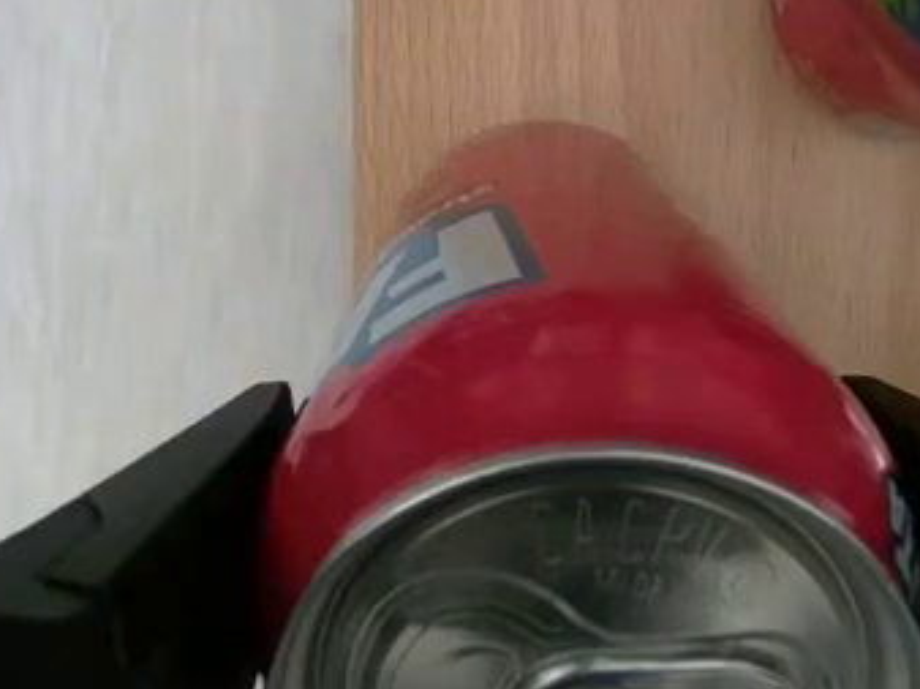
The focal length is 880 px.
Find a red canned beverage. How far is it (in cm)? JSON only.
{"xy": [589, 556], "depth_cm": 7.1}
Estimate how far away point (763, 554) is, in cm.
7.1
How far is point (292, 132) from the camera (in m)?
0.23
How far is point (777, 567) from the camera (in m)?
0.07
